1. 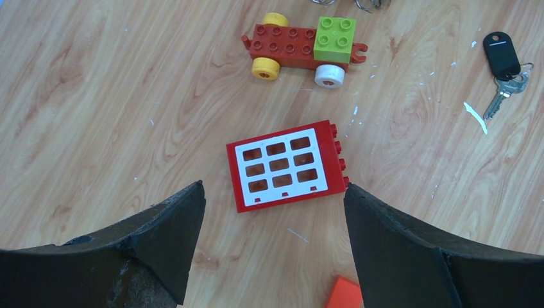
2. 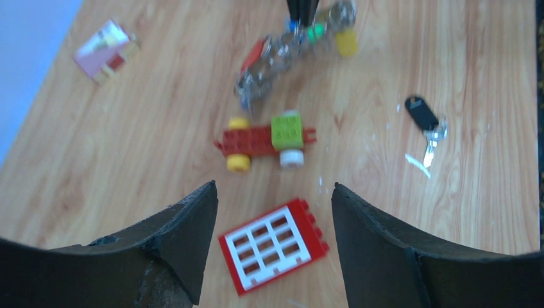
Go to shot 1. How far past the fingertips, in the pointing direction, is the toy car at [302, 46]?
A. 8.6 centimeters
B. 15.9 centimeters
B.
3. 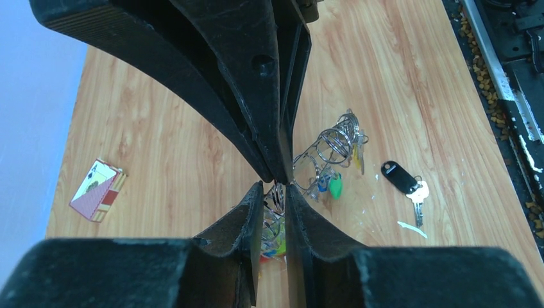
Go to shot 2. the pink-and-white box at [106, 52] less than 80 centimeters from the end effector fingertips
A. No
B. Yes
B.
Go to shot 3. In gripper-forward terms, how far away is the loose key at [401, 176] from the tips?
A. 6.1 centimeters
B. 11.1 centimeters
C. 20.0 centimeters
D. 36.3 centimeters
B.
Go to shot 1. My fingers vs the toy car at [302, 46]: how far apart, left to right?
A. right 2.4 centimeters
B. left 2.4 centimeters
A.
